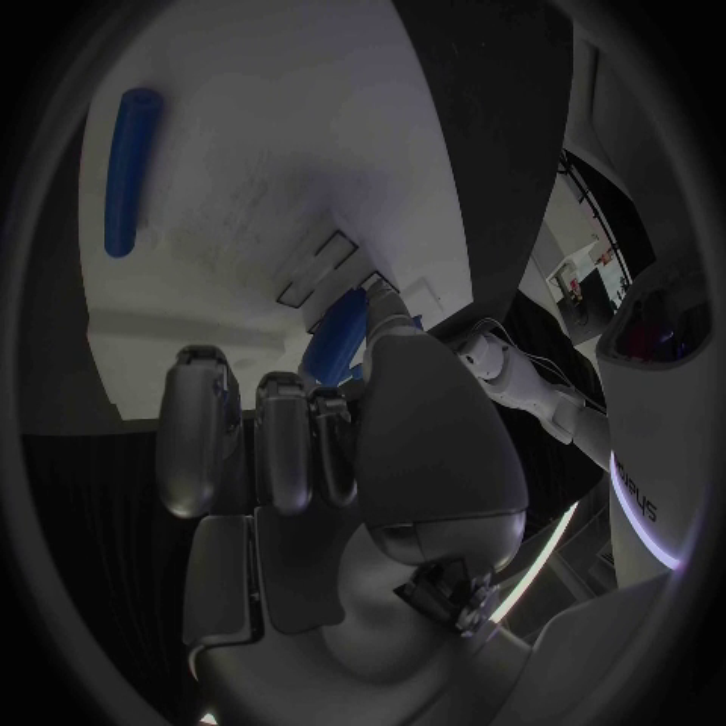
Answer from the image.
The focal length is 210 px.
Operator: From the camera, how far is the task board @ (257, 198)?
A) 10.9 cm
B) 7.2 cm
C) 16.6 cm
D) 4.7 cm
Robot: B) 7.2 cm
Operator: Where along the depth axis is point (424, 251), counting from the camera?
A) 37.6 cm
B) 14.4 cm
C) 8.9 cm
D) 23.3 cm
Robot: B) 14.4 cm
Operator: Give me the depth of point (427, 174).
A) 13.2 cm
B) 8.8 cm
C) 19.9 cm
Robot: B) 8.8 cm
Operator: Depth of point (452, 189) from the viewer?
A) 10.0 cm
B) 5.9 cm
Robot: A) 10.0 cm
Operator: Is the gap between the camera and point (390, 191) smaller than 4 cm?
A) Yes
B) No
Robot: B) No
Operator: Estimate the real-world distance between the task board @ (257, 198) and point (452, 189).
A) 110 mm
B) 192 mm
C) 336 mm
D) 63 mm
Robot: A) 110 mm
